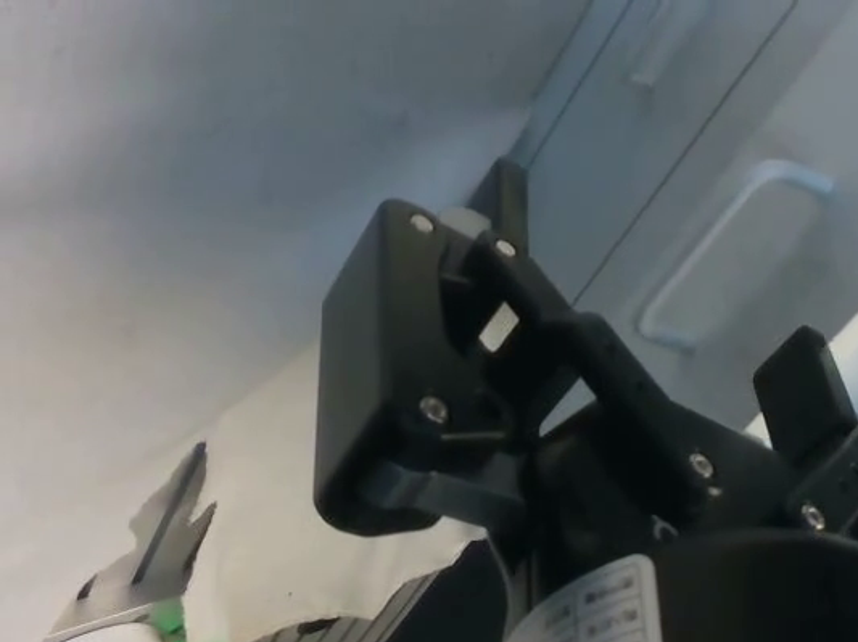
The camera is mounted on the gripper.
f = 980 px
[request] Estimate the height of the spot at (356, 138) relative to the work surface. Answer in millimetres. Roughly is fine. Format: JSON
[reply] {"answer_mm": 0}
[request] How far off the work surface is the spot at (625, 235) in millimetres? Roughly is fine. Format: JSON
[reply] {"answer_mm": 98}
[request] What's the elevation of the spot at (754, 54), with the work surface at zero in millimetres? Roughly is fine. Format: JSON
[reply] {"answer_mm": 98}
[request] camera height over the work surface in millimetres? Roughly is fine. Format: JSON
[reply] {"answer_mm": 326}
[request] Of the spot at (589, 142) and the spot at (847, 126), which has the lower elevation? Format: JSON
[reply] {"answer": "spot at (589, 142)"}
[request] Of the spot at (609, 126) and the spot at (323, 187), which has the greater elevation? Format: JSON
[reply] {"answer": "spot at (609, 126)"}
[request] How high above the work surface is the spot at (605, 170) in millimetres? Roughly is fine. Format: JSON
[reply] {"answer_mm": 65}
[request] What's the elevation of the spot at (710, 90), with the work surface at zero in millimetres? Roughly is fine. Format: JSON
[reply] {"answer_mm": 90}
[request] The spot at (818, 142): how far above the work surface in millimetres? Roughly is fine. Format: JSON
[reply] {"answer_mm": 216}
